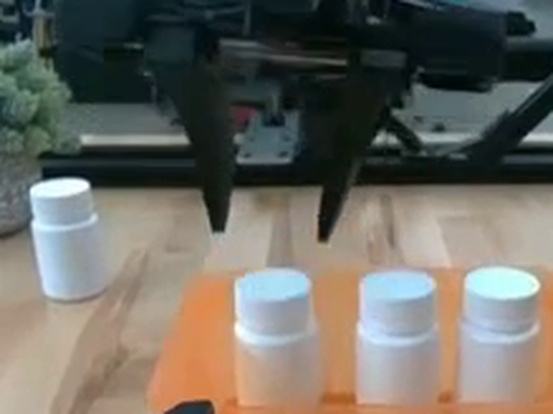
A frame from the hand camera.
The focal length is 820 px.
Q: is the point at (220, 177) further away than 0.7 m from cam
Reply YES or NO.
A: NO
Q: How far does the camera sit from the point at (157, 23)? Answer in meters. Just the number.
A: 0.344
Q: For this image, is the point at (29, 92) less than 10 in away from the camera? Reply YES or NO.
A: NO
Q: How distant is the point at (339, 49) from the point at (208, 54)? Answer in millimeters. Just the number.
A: 53
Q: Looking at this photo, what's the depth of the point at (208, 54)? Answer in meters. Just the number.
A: 0.344
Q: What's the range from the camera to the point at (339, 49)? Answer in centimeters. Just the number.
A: 33.7
